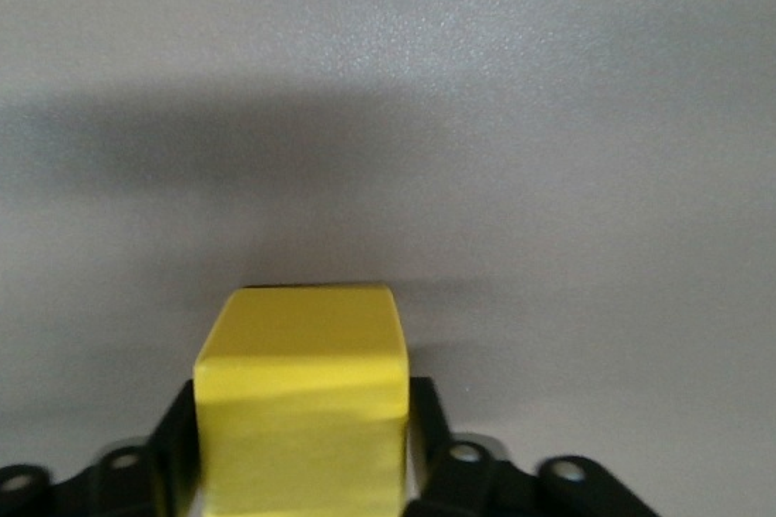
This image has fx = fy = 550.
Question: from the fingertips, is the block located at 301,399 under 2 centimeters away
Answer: no

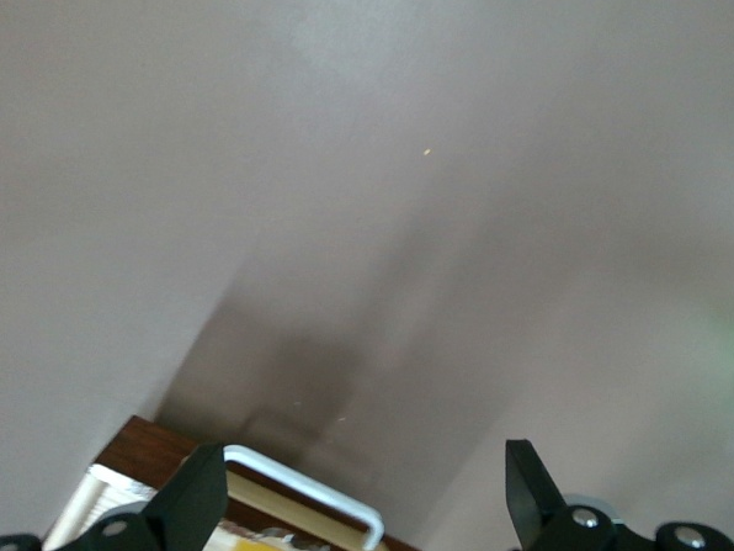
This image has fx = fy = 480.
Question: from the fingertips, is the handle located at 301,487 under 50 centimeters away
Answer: yes

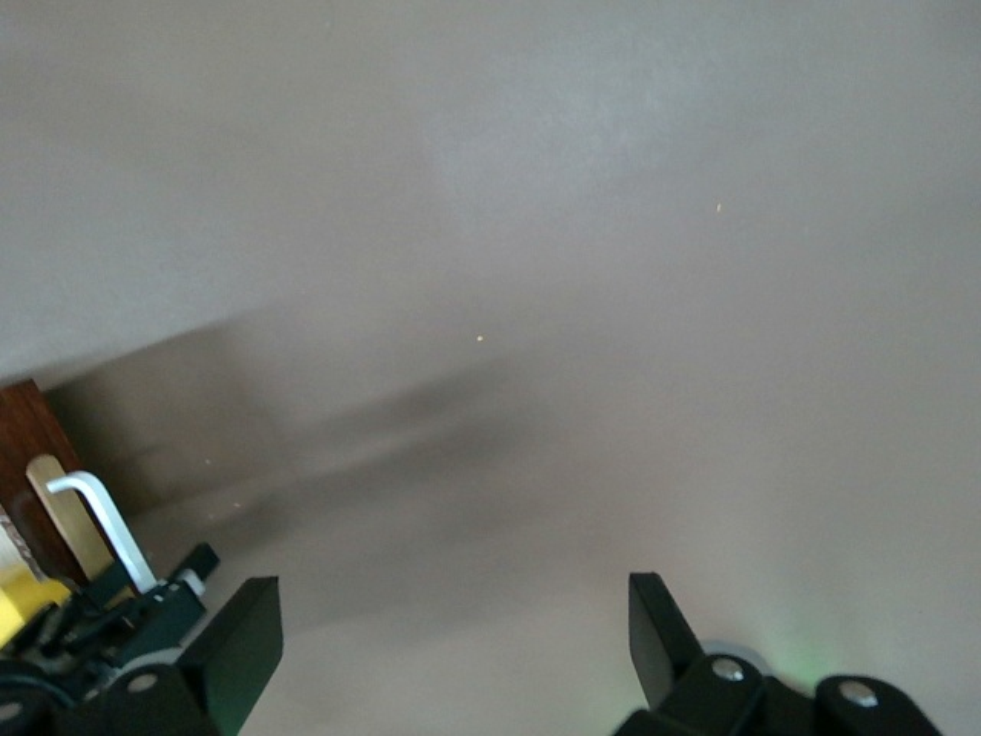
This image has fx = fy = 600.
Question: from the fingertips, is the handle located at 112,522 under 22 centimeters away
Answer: no

